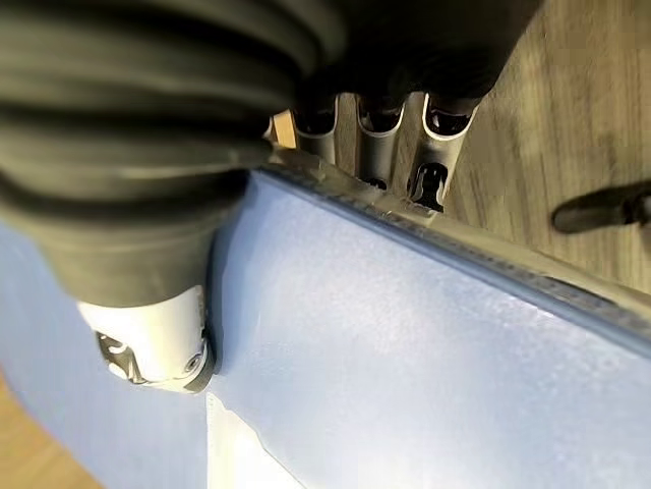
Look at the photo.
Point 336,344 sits 7.6 cm from the camera.
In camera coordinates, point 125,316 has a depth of 6.9 cm.
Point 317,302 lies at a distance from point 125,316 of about 4.2 cm.
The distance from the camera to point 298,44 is 5.6 cm.
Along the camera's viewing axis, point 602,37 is 47.0 cm out.
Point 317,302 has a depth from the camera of 7.5 cm.
